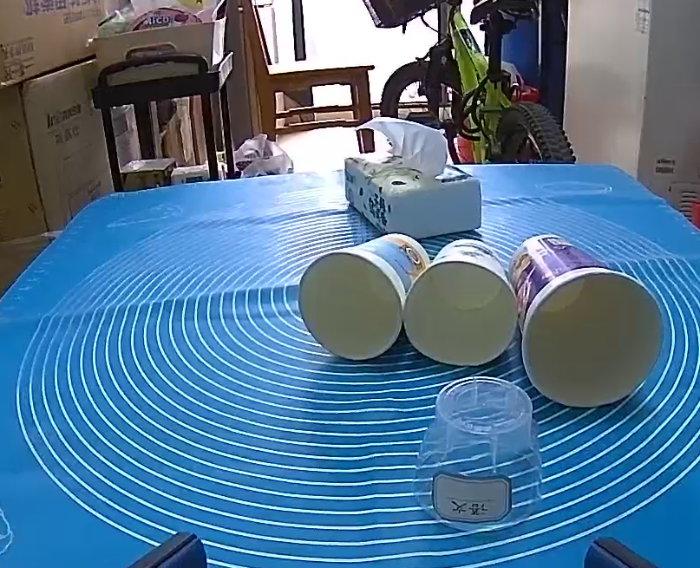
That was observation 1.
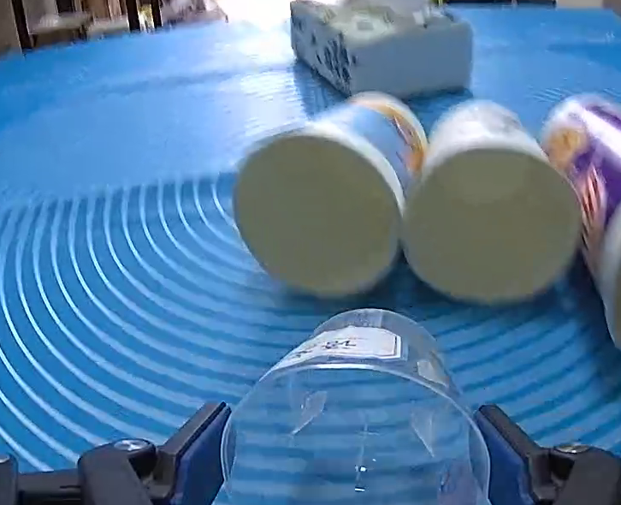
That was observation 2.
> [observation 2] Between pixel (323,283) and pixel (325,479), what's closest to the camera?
pixel (325,479)
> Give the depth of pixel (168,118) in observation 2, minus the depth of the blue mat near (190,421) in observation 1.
6.2 centimetres
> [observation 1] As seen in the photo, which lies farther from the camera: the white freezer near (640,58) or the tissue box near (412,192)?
the white freezer
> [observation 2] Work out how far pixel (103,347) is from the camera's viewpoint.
24.2 centimetres
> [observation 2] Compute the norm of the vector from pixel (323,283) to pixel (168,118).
22.0 centimetres
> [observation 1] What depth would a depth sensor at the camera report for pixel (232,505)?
29.3 centimetres
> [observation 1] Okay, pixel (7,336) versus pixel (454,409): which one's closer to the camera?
pixel (454,409)
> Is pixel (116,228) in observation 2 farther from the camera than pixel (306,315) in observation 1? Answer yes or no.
no
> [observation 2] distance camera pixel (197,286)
26.9 centimetres
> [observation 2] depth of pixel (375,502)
13.3 centimetres
